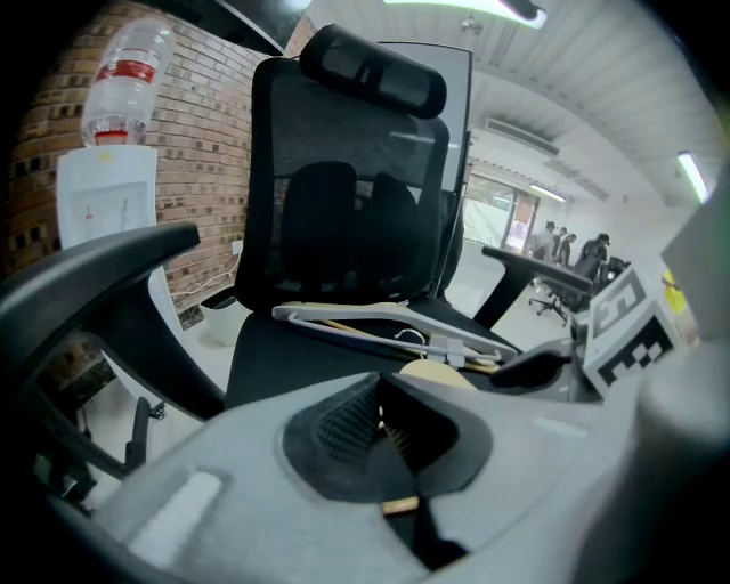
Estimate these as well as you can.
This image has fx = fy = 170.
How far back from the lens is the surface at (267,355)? 204 millimeters
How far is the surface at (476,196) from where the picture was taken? 4312 millimeters
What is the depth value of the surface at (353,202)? 319 millimeters
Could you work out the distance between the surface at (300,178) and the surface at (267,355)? 296 millimeters
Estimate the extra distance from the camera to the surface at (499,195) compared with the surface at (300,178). 3832 millimeters
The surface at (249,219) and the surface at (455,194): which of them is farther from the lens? The surface at (455,194)
